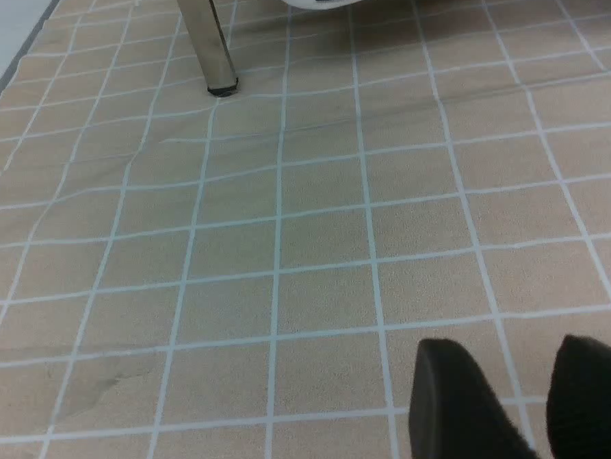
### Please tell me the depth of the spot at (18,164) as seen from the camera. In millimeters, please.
412 millimeters

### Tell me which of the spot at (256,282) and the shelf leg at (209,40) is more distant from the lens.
The shelf leg at (209,40)

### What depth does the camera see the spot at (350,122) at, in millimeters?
378 millimeters

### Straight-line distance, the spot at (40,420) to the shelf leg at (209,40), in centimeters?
25.7 centimeters

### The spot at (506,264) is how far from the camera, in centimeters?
28.4 centimeters

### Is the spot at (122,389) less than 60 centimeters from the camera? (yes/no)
Yes

